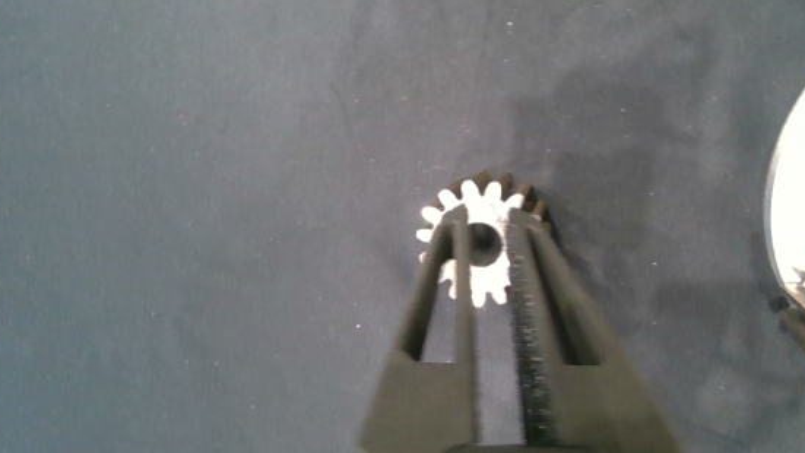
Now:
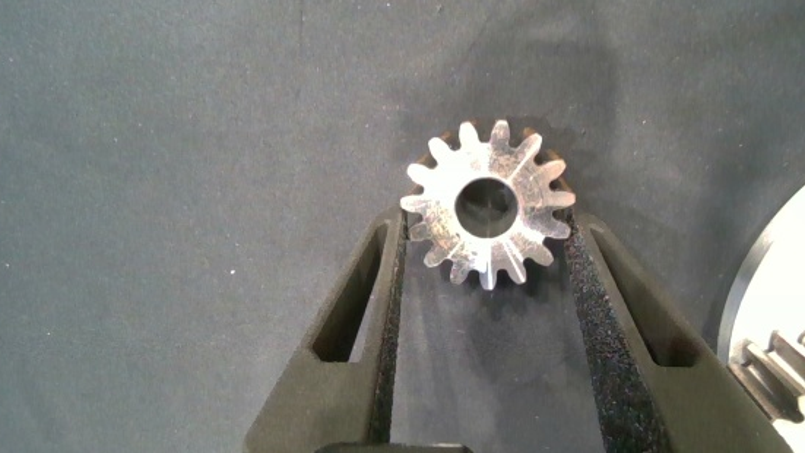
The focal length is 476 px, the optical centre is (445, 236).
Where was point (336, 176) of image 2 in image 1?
[408, 231]
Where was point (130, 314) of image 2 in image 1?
[299, 378]
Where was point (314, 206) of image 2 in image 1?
[399, 259]
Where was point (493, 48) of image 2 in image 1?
[487, 100]
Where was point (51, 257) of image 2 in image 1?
[241, 350]
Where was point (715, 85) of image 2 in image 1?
[673, 60]
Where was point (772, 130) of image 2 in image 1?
[740, 76]
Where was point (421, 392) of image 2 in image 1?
hidden
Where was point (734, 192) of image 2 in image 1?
[728, 137]
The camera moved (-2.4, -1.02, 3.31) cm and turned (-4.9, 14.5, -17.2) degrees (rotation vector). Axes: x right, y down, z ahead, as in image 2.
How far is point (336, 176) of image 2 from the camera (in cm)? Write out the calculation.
Same point in image 1: (408, 231)
Lens distortion: small
With the camera's turn undone = (408, 231) rotated by (4.9, -14.5, 17.2) degrees = (293, 159)
Disparity in x = 293 − 336 = -43 px
Pixels from centre = 293 − 445 = -152 px
Depth = (focal length × move right − pixels from centre × move ahead) ÷ disparity = (476 × (-2.4) − (-152) × 3.31) ÷ (-43) = (-1142.4 − (-503.12)) ÷ (-43) = -639.28 ÷ (-43) = 14.9 cm
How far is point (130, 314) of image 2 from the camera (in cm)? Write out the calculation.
Same point in image 1: (299, 378)
Lens distortion: small
With the camera's turn undone = (299, 378) rotated by (4.9, -14.5, 17.2) degrees = (123, 277)
Disparity in y = 277 − 314 = -37 px
Pixels from centre = 277 − 236 = 41 px
Depth = (focal length × move down − pixels from centre × move ahead) ÷ disparity = (476 × (-1.02) − 41 × 3.31) ÷ (-37) = (-485.52 − 135.71) ÷ (-37) = -621.23 ÷ (-37) = 16.8 cm
